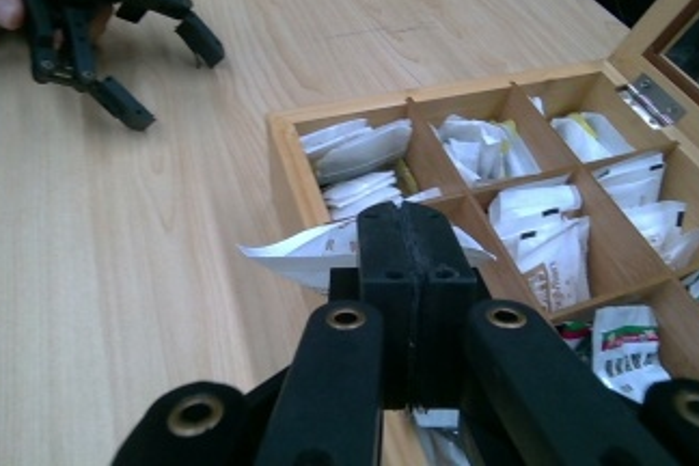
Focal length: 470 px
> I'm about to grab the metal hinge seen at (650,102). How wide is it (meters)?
~0.021 meters
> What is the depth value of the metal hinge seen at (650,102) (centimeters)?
~28.6 centimeters
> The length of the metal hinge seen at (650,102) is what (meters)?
~0.035 meters
